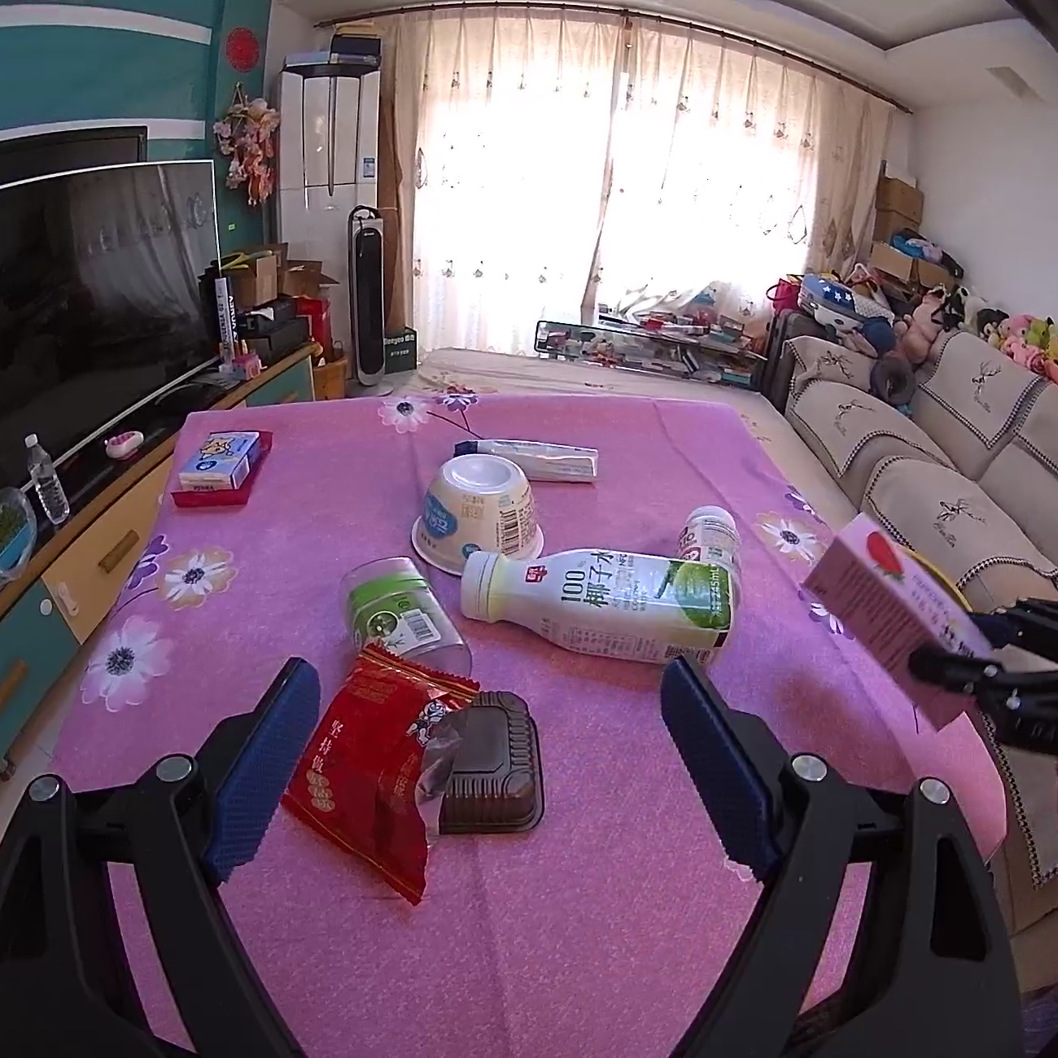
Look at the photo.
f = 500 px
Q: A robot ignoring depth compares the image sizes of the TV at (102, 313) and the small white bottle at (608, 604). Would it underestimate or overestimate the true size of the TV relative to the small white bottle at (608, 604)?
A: underestimate
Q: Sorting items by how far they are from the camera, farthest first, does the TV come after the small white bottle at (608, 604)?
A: no
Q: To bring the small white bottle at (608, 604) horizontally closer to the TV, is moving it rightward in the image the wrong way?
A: yes
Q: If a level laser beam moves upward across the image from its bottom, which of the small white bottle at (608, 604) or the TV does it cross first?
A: the small white bottle
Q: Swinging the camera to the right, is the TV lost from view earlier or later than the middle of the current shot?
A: earlier
